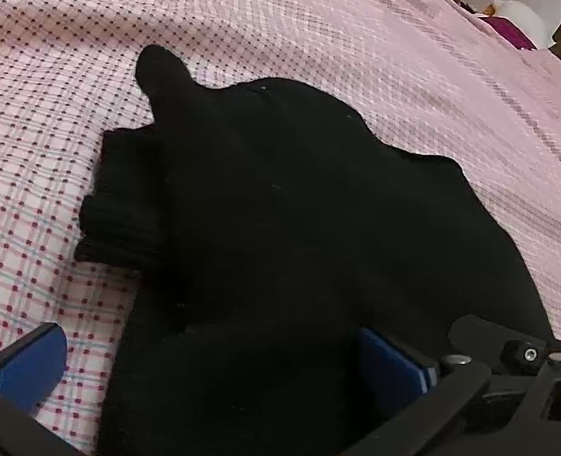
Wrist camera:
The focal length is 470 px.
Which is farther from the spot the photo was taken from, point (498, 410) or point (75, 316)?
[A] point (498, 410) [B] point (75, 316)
B

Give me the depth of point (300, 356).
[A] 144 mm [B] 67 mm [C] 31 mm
A

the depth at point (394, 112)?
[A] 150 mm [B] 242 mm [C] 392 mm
C

